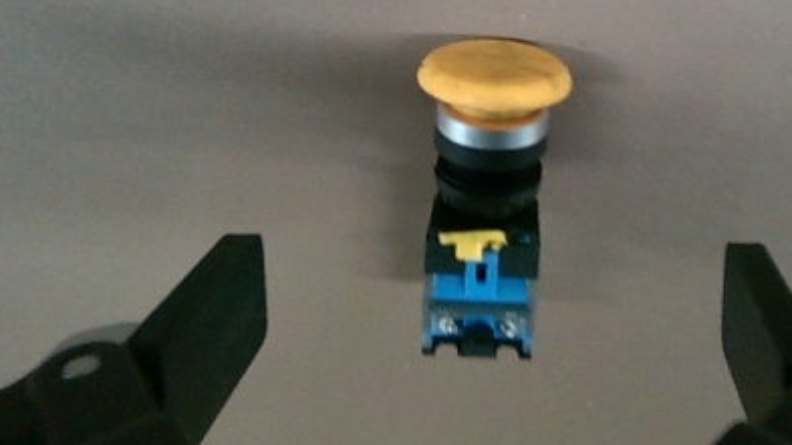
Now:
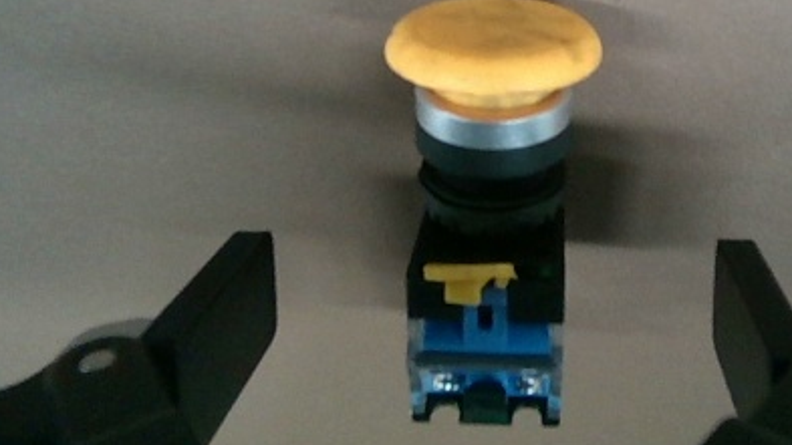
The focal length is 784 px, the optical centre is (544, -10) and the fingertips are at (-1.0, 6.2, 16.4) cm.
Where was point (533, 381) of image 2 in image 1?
[512, 325]
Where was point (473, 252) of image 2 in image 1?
[473, 224]
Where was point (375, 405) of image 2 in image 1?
[387, 342]
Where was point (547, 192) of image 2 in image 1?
[532, 181]
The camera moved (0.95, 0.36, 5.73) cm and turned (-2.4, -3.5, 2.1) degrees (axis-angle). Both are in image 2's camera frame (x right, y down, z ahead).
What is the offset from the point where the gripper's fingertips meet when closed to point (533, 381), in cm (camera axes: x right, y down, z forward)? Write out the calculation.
In image 1: (512, 325)
Lens distortion: small
Without the rotation = (512, 325) rotated by (2.4, 3.5, -2.1) degrees = (572, 287)
Disparity in y = 287 - 381 = -94 px
Pixels from centre = 287 - (-10) = 297 px
Depth = (focal length · move down - pixels from centre · move ahead) / disparity = (784 · 0.36 - 297 · 5.73) / (-94) = (282.24 - 1701.81) / (-94) = -1419.57 / (-94) = 15.1 cm
Right of the camera = (x - centre x) · depth / focal length = (533 - 544) · 15.1 / 784 = -0.2 cm
Down from the camera = (y - centre y) · depth / focal length = (381 - (-10)) · 15.1 / 784 = 7.5 cm
From the fingertips = (right, down, depth) - fingertips = (-0.2, 7.5, 15.1) - (-1.0, 6.2, 16.4) = (0.8, 1.3, -1.3) cm
Between the fingers? maybe
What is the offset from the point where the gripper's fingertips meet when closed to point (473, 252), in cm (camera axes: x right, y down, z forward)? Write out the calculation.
In image 1: (473, 224)
Lens distortion: small
Without the rotation = (473, 224) rotated by (2.4, 3.5, -2.1) degrees = (529, 189)
Disparity in y = 189 - 252 = -63 px
Pixels from centre = 189 - (-10) = 199 px
Depth = (focal length · move down - pixels from centre · move ahead) / disparity = (784 · 0.36 - 199 · 5.73) / (-63) = (282.24 - 1140.27) / (-63) = -858.03 / (-63) = 13.6 cm
Right of the camera = (x - centre x) · depth / focal length = (473 - 544) · 13.6 / 784 = -1.2 cm
Down from the camera = (y - centre y) · depth / focal length = (252 - (-10)) · 13.6 / 784 = 4.5 cm
From the fingertips = (right, down, depth) - fingertips = (-1.2, 4.5, 13.6) - (-1.0, 6.2, 16.4) = (-0.2, -1.7, -2.8) cm
Between the fingers? no
